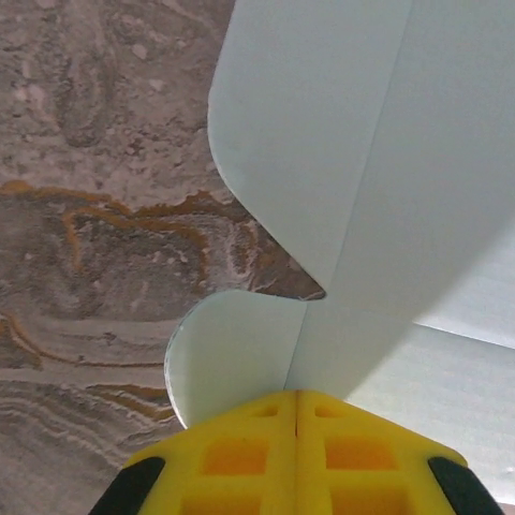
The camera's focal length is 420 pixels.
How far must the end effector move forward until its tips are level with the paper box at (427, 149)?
0.032 m
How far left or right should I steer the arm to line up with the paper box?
right by 0.031 m
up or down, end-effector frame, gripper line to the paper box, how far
up by 0.052 m
